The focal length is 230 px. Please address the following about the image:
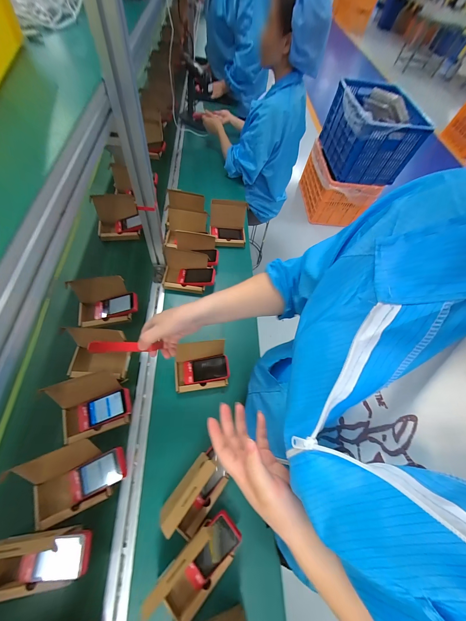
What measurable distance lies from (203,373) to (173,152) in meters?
1.46

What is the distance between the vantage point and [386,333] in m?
0.18

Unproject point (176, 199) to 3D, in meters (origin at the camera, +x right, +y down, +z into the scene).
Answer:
(-0.219, -0.427, 0.898)

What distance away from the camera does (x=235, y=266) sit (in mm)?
844

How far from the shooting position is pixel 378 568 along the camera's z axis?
175 mm

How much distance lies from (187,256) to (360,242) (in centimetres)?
60.6

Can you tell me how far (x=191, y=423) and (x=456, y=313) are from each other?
59.2 cm

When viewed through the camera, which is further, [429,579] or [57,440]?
[57,440]

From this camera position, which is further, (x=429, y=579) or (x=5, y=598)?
(x=5, y=598)

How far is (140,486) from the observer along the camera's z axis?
1.738 feet

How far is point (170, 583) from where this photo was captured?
37.7 cm

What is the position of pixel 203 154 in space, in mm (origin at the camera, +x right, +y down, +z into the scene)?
(-178, -927, 1390)

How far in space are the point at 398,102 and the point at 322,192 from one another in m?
0.71

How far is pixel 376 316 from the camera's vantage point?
189 mm

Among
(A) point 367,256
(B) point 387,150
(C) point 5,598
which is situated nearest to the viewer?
(A) point 367,256

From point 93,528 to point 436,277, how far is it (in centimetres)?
71.7

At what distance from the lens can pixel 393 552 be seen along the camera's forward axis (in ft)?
0.57

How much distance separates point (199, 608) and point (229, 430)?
414 mm

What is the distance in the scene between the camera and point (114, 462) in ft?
1.66

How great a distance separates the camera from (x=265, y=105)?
0.94 meters

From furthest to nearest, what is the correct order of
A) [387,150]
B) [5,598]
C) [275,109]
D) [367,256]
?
[387,150]
[275,109]
[5,598]
[367,256]

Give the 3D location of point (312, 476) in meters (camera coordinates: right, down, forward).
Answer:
(0.077, 0.160, 0.226)
